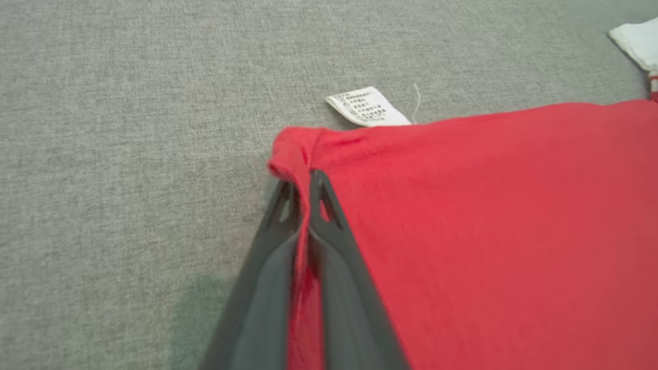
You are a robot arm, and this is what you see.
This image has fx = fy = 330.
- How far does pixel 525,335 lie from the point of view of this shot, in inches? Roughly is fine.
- 5 inches
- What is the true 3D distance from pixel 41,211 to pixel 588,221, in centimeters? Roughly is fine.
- 22 centimeters
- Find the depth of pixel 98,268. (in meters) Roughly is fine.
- 0.10 meters
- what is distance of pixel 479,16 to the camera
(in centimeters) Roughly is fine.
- 20 centimeters
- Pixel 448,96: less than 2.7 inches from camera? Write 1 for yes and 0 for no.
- 0
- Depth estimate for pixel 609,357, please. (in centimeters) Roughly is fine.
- 14 centimeters
